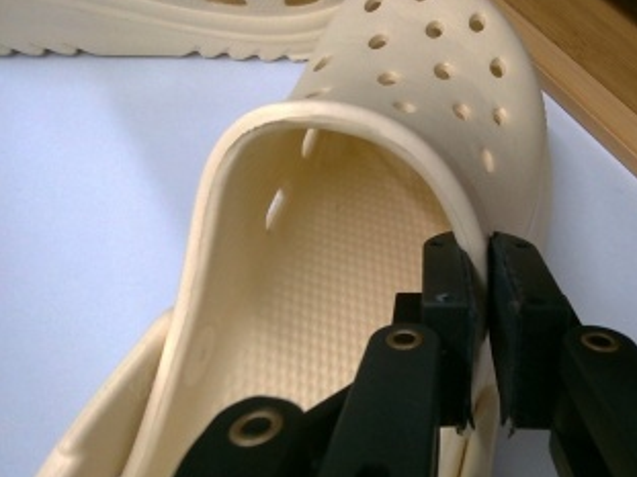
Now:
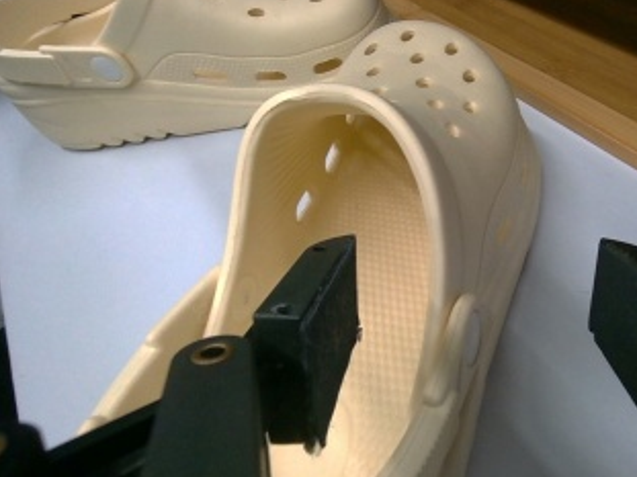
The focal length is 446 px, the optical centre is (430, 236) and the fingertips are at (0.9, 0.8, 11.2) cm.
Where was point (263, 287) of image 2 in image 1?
[223, 335]
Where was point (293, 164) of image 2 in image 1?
[268, 167]
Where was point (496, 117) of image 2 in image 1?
[527, 132]
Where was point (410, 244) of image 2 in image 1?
[403, 269]
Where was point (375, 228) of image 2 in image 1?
[361, 241]
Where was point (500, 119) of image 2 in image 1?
[531, 135]
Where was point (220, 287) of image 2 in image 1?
[168, 351]
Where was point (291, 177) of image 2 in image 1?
[264, 181]
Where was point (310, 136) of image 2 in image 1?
[293, 132]
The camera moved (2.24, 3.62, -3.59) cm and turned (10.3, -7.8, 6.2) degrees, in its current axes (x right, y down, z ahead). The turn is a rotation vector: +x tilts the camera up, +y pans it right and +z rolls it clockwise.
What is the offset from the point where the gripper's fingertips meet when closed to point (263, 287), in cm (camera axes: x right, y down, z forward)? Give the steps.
Match in image 1: (223, 335)
Lens distortion: small
Corrected for the turn = (223, 335) rotated by (-10.3, 7.8, -6.2) degrees = (299, 435)
Shift in y = 435 − 287 = 148 px
Pixels from centre = 435 − 236 = 199 px
Depth = (focal length × move down − pixels from centre × move ahead) ÷ shift = (446 × 3.62 − 199 × (-3.59)) ÷ 148 = (1614.52 − (-714.41)) ÷ 148 = 2328.93 ÷ 148 = 15.7 cm
Right of the camera = (x − centre x) × depth ÷ focal length = (263 − 430) × 15.7 ÷ 446 = -5.9 cm
Down from the camera = (y − centre y) × depth ÷ focal length = (287 − 236) × 15.7 ÷ 446 = 1.8 cm
From the fingertips = (right, down, depth) − fingertips = (-5.9, 1.8, 15.7) − (0.9, 0.8, 11.2) = (-6.8, 1.0, 4.5) cm
Is that point where the fingertips would close? no
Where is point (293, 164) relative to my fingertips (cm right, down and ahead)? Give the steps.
Match in image 1: (268, 167)
Lens distortion: small
Corrected for the turn = (268, 167) rotated by (-10.3, 7.8, -6.2) degrees = (333, 263)
Shift in y = 263 − 164 = 99 px
Pixels from centre = 263 − 236 = 27 px
Depth = (focal length × move down − pixels from centre × move ahead) ÷ shift = (446 × 3.62 − 27 × (-3.59)) ÷ 99 = (1614.52 − (-96.93)) ÷ 99 = 1711.45 ÷ 99 = 17.3 cm
Right of the camera = (x − centre x) × depth ÷ focal length = (293 − 430) × 17.3 ÷ 446 = -5.3 cm
Down from the camera = (y − centre y) × depth ÷ focal length = (164 − 236) × 17.3 ÷ 446 = -2.8 cm
From the fingertips = (right, down, depth) − fingertips = (-5.3, -2.8, 17.3) − (0.9, 0.8, 11.2) = (-6.2, -3.6, 6.1) cm
Is that point where the fingertips would close? no
